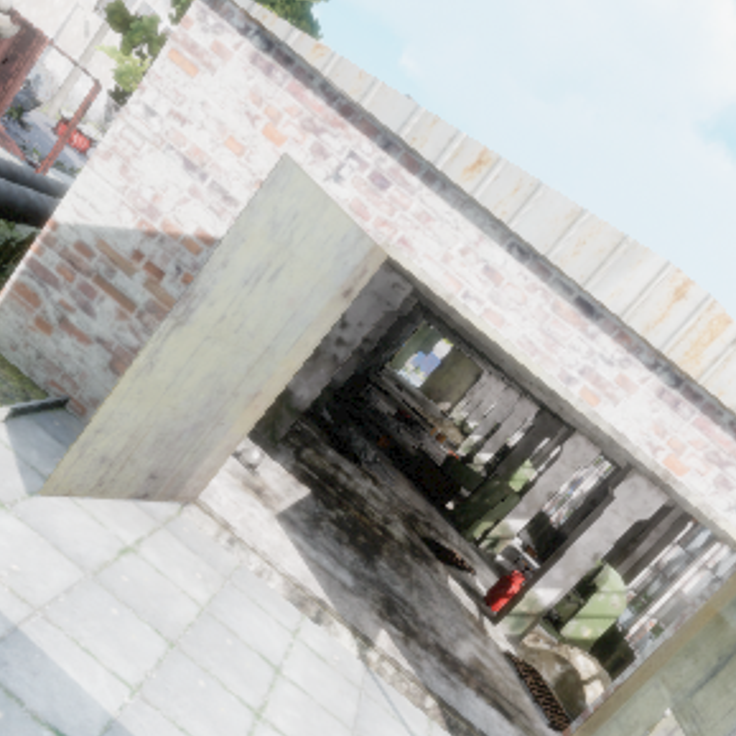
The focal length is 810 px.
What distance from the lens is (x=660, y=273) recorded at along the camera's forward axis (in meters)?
9.33

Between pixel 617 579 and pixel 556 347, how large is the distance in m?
10.6

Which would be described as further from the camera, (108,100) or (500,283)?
(108,100)

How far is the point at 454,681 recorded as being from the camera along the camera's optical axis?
438 inches

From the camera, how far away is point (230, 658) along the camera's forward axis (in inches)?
297

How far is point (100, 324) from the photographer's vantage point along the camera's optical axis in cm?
1006

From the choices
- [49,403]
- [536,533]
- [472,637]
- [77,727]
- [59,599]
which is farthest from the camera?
[536,533]

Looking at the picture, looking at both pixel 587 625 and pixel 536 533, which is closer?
pixel 587 625

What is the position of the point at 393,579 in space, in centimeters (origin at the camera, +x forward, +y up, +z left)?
(1336, -359, -41)

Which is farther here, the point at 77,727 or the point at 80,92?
the point at 80,92

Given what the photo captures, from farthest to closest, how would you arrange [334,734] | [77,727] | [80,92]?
[80,92], [334,734], [77,727]

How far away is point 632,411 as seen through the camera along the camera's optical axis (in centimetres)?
964

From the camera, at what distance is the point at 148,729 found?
5.75 metres

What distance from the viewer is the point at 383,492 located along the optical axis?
18887 millimetres

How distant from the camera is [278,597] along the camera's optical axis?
31.6 ft

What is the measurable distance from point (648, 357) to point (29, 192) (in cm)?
982

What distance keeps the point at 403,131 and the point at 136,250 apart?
3440 mm

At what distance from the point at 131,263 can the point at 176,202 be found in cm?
92

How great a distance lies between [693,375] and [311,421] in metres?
12.1

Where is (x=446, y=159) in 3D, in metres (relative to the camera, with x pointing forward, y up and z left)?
(9.45, 2.22, -0.83)

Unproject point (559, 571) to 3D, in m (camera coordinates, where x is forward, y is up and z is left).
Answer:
(15.20, -3.89, -3.55)

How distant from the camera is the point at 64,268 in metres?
10.1

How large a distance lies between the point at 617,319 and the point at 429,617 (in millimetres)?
5937
